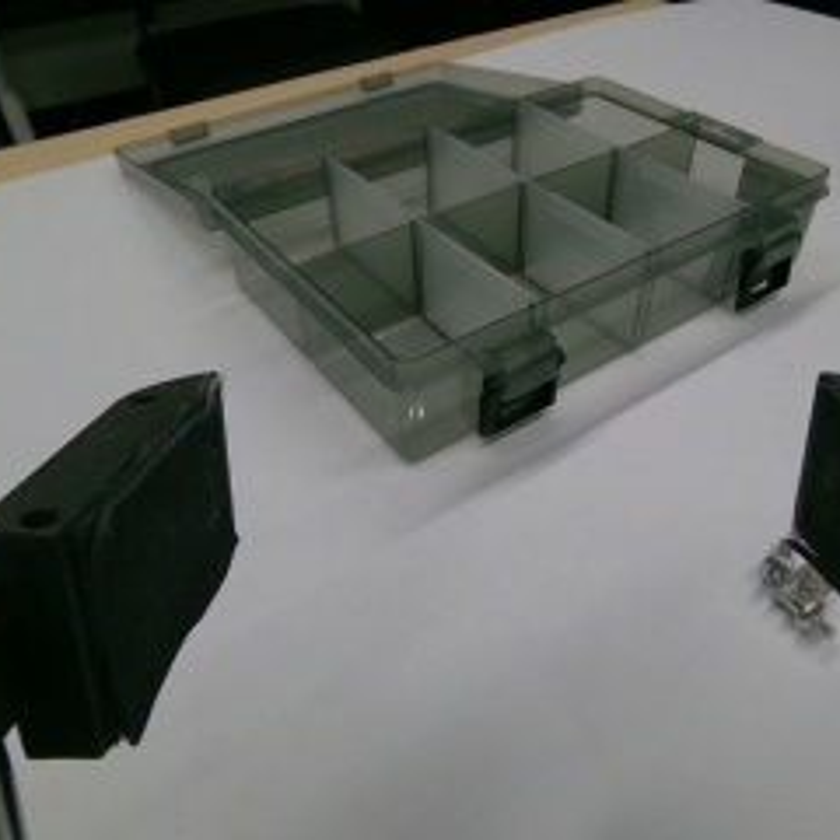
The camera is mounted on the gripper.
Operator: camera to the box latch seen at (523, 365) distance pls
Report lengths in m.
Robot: 0.222 m
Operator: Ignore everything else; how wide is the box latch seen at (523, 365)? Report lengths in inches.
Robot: 1.2 in
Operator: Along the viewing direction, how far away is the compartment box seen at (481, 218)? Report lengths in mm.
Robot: 276 mm
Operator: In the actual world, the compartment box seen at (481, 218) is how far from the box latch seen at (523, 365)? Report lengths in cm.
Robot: 8.0 cm
